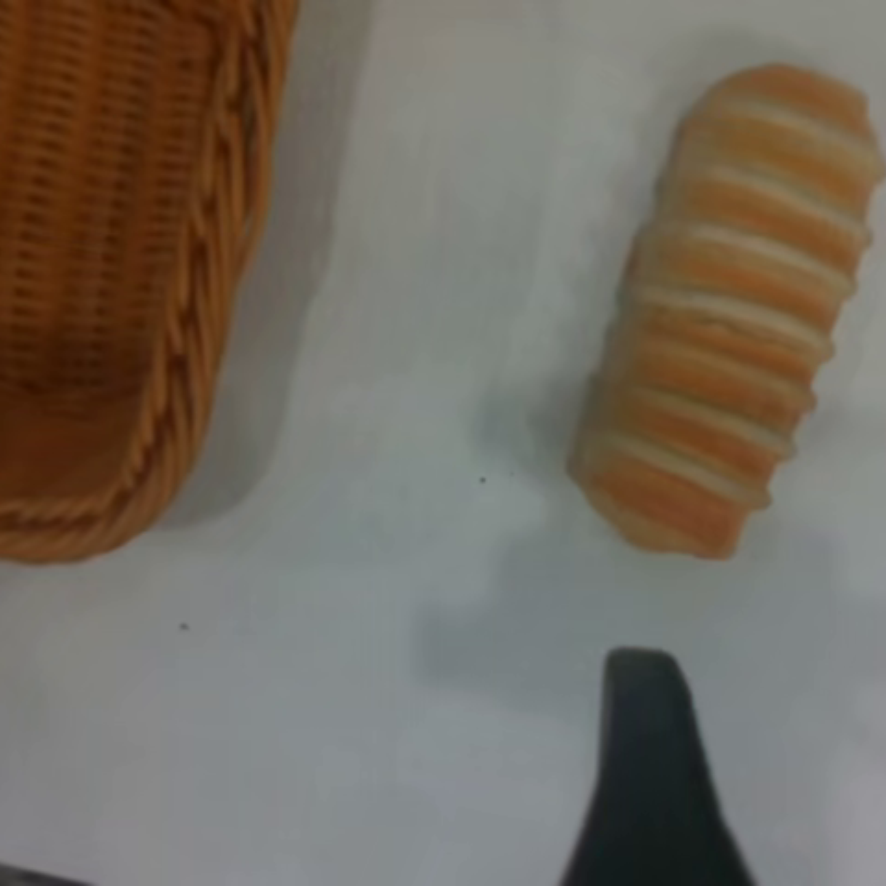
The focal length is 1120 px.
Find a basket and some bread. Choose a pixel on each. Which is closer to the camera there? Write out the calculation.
Basket: pixel (69, 152), depth ≈ 34.5 cm
Bread: pixel (741, 277), depth ≈ 31.0 cm
Compare the depths: 31.0 < 34.5
Closer to the camera: bread
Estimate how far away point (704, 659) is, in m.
0.350
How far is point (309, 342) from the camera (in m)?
0.352
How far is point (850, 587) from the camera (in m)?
0.351
